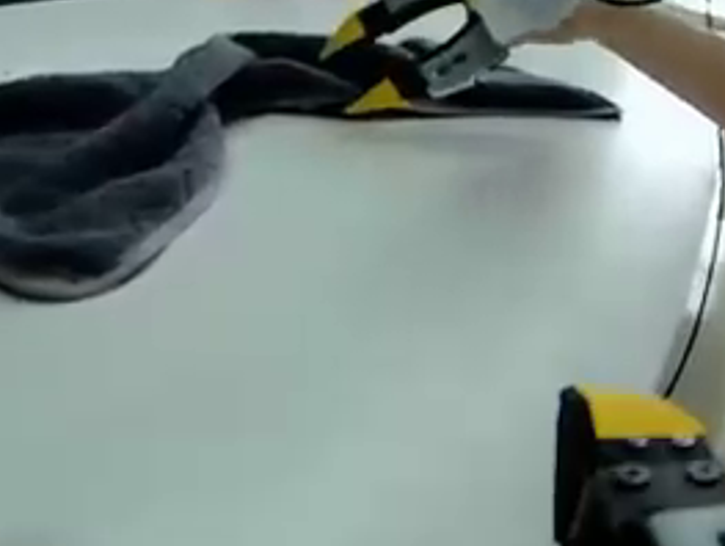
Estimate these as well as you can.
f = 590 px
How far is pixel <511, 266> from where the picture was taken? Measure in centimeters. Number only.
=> 30
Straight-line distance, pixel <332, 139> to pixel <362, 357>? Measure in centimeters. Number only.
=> 25
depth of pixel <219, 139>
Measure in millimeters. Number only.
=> 378
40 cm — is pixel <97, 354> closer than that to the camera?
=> yes
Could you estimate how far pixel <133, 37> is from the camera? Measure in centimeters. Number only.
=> 73
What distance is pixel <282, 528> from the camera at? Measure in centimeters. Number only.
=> 16
